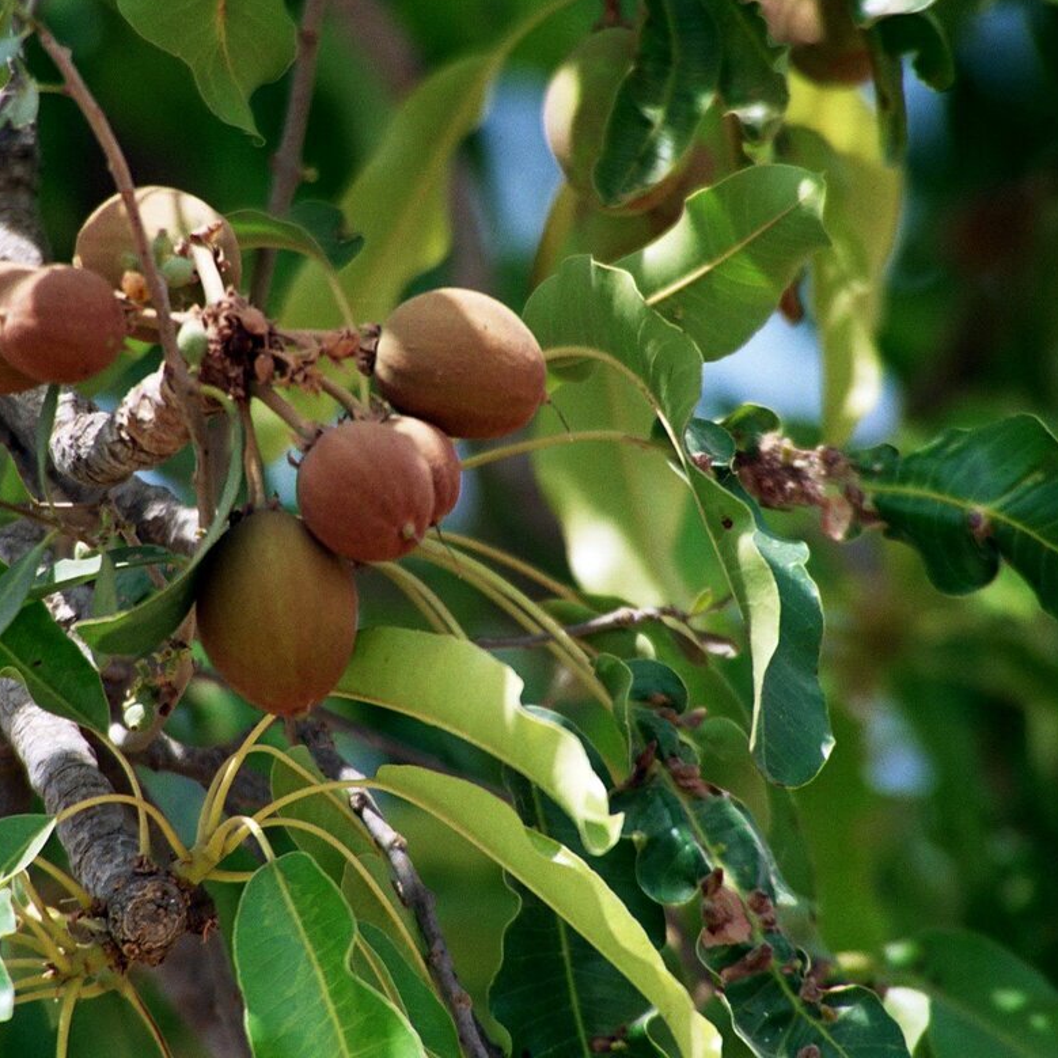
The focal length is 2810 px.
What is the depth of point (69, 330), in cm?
61.4
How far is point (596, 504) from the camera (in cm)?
87.8
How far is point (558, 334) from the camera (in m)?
0.687
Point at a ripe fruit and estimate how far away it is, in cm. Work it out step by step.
Pixel: (276, 614)
Edge pixels: (256, 511), (298, 713)
Apparent span = sqrt((298 - 256)**2 + (713 - 511)**2) = 206 px
True span ~ 4.5 cm
Depth = focal length * true span / apparent span = 2810 * 4.5 / 206 = 61.4 cm
